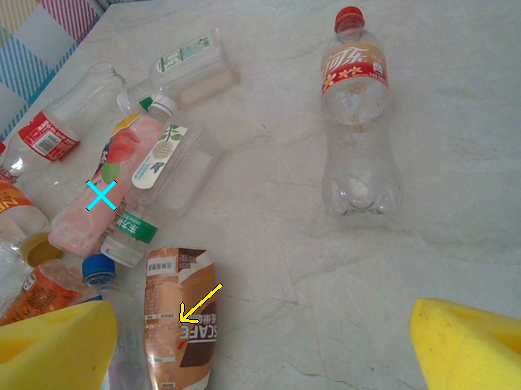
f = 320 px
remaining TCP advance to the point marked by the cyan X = 230mm
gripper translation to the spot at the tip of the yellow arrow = 59mm to the left; 119mm down; 107mm forward
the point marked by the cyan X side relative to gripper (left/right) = left
